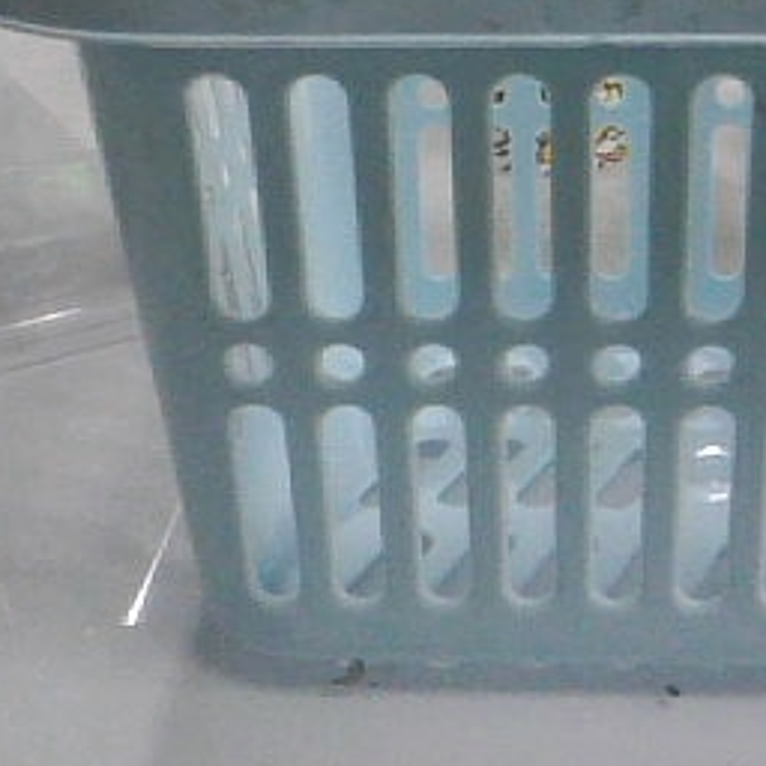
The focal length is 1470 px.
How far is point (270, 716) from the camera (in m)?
0.34
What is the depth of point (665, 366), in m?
0.30
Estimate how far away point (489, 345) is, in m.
0.30
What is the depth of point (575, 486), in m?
0.32
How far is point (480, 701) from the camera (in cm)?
34.5
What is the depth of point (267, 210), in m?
0.29
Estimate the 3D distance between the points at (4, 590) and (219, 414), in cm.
11.5
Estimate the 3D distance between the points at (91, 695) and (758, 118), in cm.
20.9
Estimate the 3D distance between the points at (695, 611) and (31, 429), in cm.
23.5
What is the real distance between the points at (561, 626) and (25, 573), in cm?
15.4
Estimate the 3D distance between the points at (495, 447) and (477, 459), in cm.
0.5
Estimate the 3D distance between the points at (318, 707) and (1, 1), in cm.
17.5
